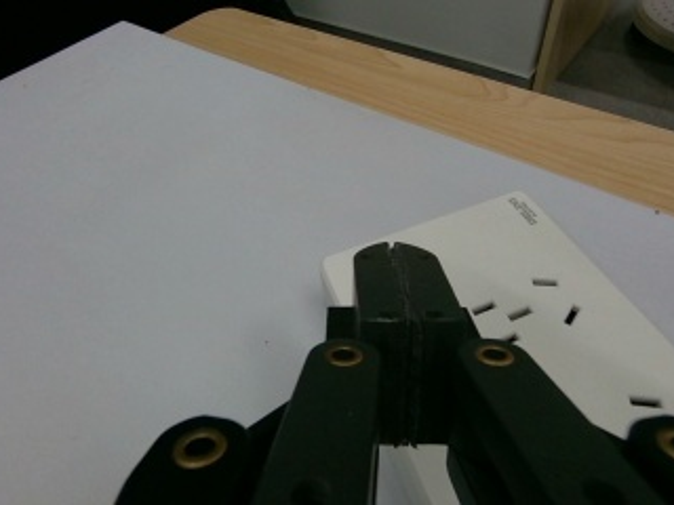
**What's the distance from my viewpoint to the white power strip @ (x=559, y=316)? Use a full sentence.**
The white power strip @ (x=559, y=316) lies at roughly 5in from the camera.

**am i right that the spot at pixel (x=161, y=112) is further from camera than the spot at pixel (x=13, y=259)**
yes

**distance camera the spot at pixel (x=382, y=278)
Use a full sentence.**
Relative to the camera, the spot at pixel (x=382, y=278) sits at a depth of 4in.

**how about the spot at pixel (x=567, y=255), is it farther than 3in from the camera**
yes

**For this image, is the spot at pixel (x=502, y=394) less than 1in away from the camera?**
no

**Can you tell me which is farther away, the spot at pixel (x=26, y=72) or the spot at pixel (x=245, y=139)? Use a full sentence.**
Between the spot at pixel (x=245, y=139) and the spot at pixel (x=26, y=72), the one that lies farther from the camera is the spot at pixel (x=26, y=72).

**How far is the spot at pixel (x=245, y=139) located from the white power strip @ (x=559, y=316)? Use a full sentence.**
In the real scene, the spot at pixel (x=245, y=139) and the white power strip @ (x=559, y=316) are separated by 7in, point to point.

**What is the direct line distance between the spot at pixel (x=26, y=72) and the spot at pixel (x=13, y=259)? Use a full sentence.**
The Euclidean distance from the spot at pixel (x=26, y=72) to the spot at pixel (x=13, y=259) measures 8in.

